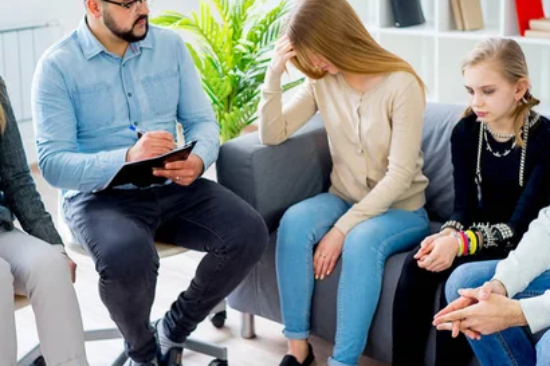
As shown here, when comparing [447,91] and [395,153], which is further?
[447,91]

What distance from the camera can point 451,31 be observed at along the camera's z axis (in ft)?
13.4

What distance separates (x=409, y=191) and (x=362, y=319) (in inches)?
16.3

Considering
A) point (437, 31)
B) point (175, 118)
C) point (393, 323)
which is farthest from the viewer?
point (437, 31)

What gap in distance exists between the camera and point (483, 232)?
222 centimetres

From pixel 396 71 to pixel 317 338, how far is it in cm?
87

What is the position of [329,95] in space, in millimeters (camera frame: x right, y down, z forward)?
(152, -244, 2583)

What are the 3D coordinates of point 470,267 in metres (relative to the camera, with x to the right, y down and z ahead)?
(0.45, 0.19, 2.10)

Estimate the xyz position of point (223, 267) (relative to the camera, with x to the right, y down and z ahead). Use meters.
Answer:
(-0.13, 0.22, 2.42)

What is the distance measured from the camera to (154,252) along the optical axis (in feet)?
7.60

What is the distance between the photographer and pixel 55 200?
171 inches

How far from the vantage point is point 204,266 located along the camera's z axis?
243cm

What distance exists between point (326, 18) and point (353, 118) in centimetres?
28

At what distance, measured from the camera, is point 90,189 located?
2.39 m

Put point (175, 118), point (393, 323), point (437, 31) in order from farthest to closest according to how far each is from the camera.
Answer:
point (437, 31) > point (175, 118) > point (393, 323)

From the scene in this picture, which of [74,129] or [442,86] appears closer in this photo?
[74,129]

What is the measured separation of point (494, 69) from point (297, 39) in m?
0.54

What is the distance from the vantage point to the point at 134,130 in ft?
8.28

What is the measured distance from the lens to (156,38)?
8.53ft

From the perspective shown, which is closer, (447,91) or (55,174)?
(55,174)

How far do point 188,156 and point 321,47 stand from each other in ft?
1.50

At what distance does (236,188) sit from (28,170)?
575mm

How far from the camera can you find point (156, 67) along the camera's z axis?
8.43ft
